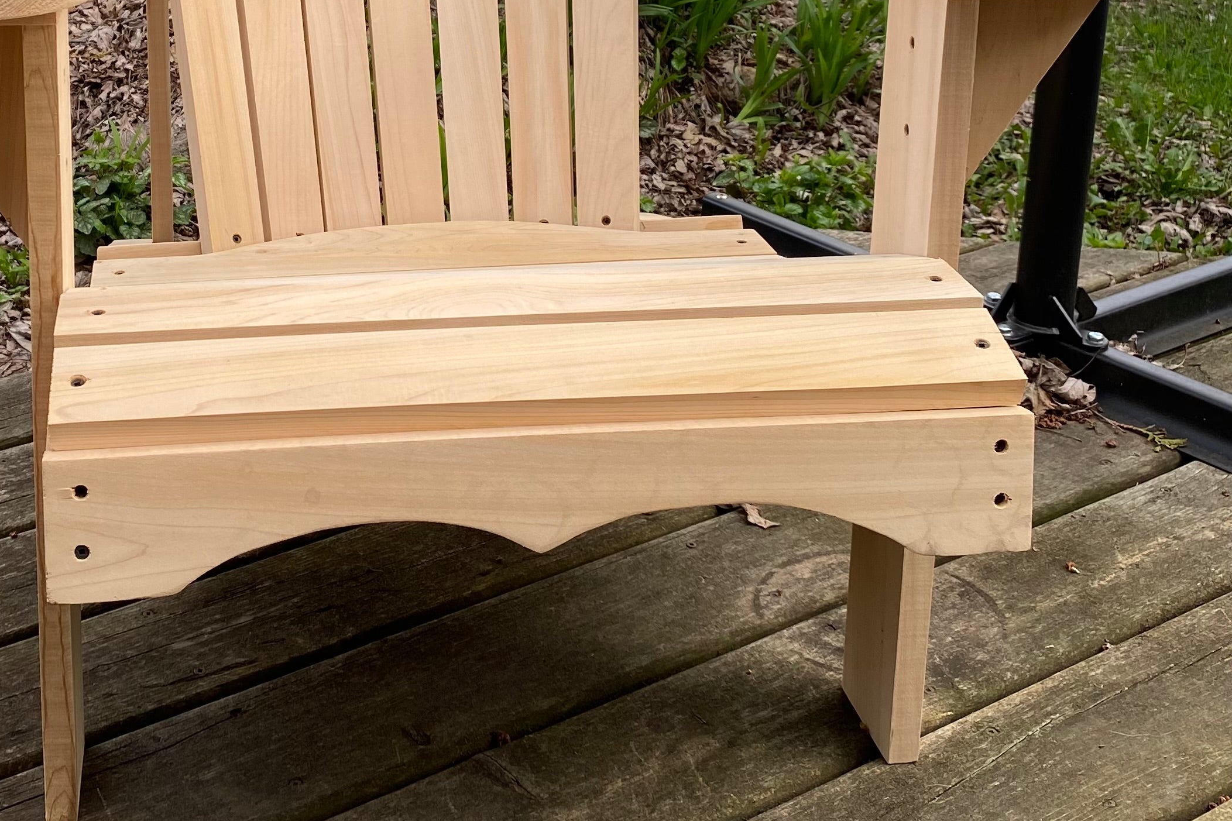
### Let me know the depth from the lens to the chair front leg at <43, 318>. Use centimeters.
Looks like 138.1 centimeters.

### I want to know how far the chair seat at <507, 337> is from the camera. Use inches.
The chair seat at <507, 337> sits about 51.2 inches away.

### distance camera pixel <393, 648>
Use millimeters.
It's 1585 millimeters away.

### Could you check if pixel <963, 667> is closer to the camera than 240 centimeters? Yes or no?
yes

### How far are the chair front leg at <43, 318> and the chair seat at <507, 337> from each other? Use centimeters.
Approximately 29.0 centimeters.

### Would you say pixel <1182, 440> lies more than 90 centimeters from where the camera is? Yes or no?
yes

